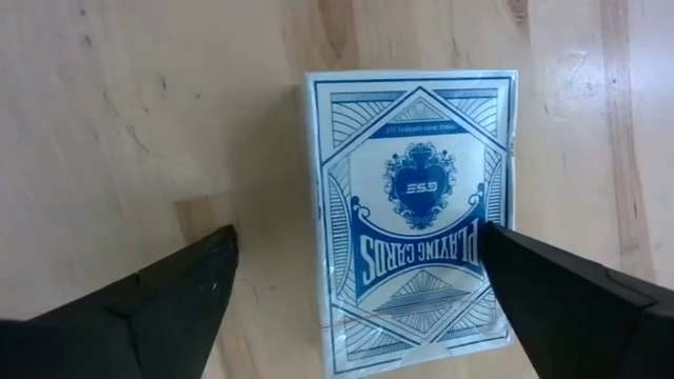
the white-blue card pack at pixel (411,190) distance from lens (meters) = 0.087
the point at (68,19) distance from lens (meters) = 0.079
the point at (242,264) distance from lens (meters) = 0.099
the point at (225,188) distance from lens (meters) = 0.094
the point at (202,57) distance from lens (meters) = 0.087
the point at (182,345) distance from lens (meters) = 0.074
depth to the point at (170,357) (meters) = 0.070
